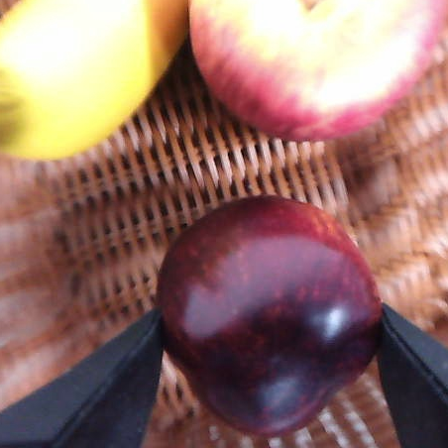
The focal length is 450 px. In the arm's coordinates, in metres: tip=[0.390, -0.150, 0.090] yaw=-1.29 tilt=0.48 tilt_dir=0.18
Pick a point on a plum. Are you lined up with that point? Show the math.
Plum: pixel (269, 315)
Where the gripper would land: (274, 319)
Offset right in the image ≈ -0.002 m
Offset up in the image ≈ 0.003 m
Image right, in the arm's axes = (cos(yaw), sin(yaw)) = (cos(-1.29), sin(-1.29)) = (0.277, -0.961)
Image up, in the arm's axes = (-sin(yaw), cos(yaw)) = (0.961, 0.277)
Move = offset right * image right + offset up * image up = -0.002 * (0.277, -0.961) + 0.003 * (0.961, 0.277) = (0.002, 0.003) m
Goal = tip + move = (0.390, -0.150) + (0.002, 0.003) = (0.392, -0.147) m
Distance to move = sqrt(0.002^2 + 0.003^2) = 0.004 m
Lined up (within 0.02 m)? 0.004 < 0.02, so yes
